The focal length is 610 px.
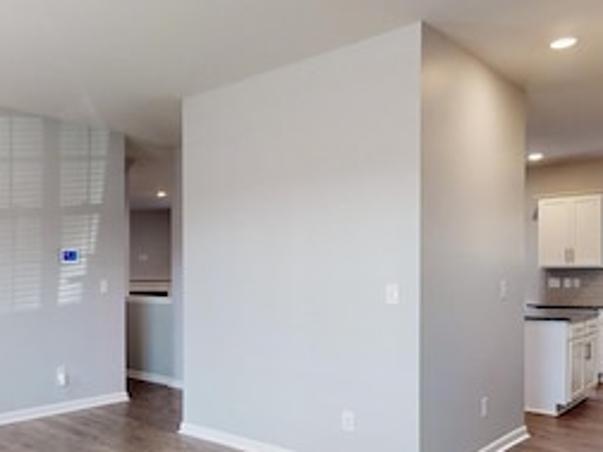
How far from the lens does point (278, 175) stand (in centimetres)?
420

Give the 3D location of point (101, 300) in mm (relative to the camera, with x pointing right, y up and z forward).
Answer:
(-1864, -685, 5415)

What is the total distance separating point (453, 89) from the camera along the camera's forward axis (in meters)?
4.07

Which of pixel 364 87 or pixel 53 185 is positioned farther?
pixel 53 185

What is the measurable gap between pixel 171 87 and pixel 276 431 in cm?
256

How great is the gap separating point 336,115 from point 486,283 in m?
1.53

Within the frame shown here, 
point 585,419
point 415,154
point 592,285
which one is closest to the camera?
point 415,154

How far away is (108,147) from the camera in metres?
5.64

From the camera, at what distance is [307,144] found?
4.09m

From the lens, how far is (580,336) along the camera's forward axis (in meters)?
6.44

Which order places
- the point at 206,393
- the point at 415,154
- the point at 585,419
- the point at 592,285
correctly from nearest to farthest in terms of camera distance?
1. the point at 415,154
2. the point at 206,393
3. the point at 585,419
4. the point at 592,285

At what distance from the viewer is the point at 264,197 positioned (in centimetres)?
426

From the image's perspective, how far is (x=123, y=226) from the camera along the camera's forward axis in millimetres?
5652

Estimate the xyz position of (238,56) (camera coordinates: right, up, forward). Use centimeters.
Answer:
(-44, 107, 398)

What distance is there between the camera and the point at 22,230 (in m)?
4.76

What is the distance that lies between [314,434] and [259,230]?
138 centimetres

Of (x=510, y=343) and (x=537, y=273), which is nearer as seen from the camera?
(x=510, y=343)

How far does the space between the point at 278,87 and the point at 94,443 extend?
2.81m

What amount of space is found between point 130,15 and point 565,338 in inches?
184

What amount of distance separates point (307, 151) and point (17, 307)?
266 cm

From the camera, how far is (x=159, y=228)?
41.0 feet

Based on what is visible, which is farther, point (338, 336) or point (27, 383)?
point (27, 383)

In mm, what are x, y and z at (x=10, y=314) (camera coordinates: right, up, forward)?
(-2384, -719, 4605)
